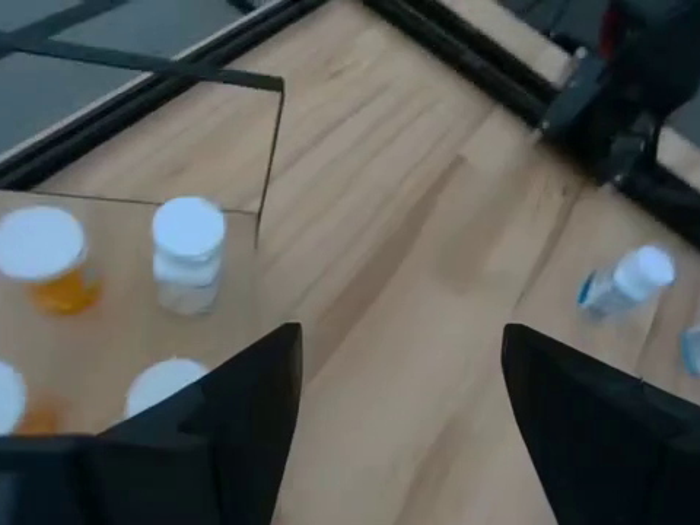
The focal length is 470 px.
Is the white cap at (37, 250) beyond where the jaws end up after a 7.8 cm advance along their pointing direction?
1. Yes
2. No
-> 1
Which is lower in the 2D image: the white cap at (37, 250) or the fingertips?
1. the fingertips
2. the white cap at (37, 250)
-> 1
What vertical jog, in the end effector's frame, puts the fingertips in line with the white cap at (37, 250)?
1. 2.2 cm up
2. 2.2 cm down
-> 2
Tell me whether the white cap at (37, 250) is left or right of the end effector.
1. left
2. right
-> 1
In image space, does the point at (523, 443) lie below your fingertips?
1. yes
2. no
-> 1
